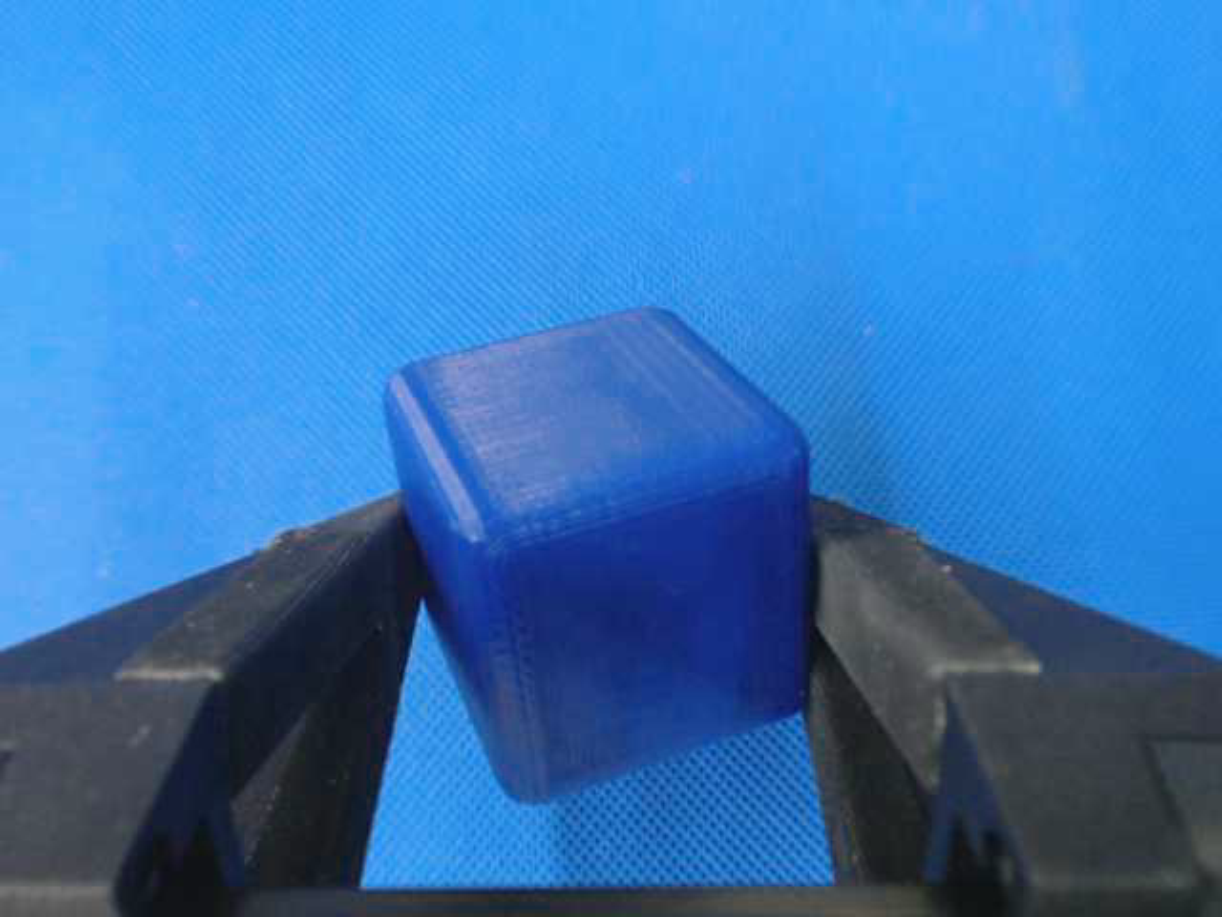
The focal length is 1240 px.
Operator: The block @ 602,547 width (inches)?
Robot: 1.5 in.
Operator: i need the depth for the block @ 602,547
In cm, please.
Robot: 11.7 cm.
